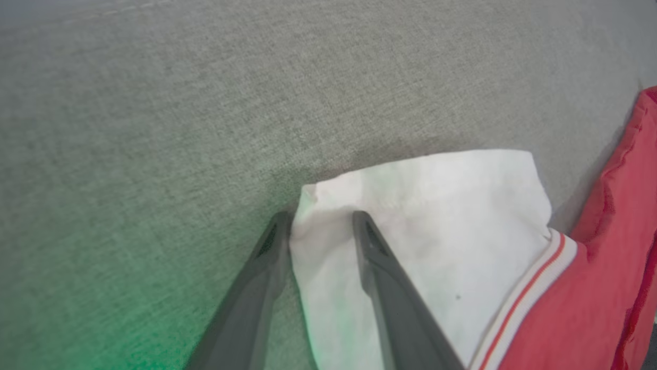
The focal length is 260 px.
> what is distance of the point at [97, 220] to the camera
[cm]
8.2 centimetres.
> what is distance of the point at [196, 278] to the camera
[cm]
9.4 centimetres.
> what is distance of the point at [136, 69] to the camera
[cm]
8.8 centimetres.
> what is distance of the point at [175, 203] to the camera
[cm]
9.1 centimetres.
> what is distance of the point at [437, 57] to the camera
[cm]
14.5 centimetres.
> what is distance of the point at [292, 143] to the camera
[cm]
10.9 centimetres.
